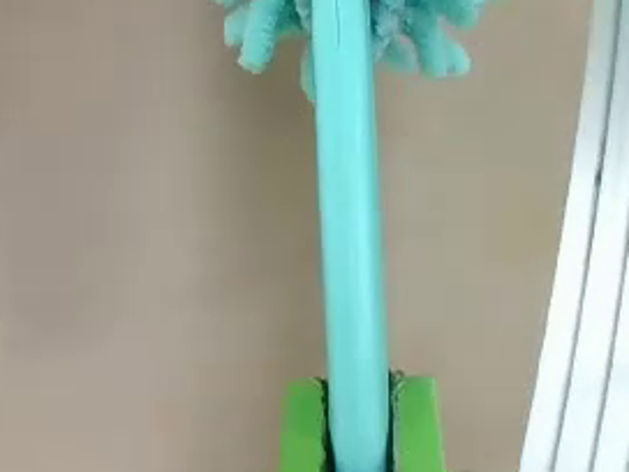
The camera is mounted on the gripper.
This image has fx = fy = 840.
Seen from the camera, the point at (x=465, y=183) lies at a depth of forty-four centimetres.
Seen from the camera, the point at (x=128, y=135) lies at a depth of forty-two centimetres.
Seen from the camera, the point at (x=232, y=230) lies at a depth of forty-two centimetres.
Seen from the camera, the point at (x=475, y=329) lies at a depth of forty-three centimetres.
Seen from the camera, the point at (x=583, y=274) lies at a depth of fifty-nine centimetres.
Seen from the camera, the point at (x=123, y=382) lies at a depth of forty centimetres.
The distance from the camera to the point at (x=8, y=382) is forty centimetres.
